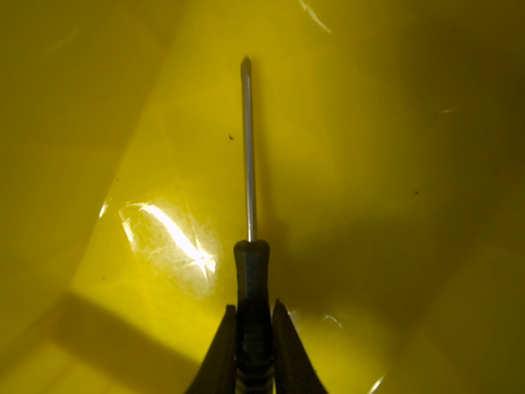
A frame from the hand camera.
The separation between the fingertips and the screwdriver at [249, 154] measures 67 millimeters.
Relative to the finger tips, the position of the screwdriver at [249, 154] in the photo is higher.
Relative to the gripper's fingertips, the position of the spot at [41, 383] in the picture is lower.
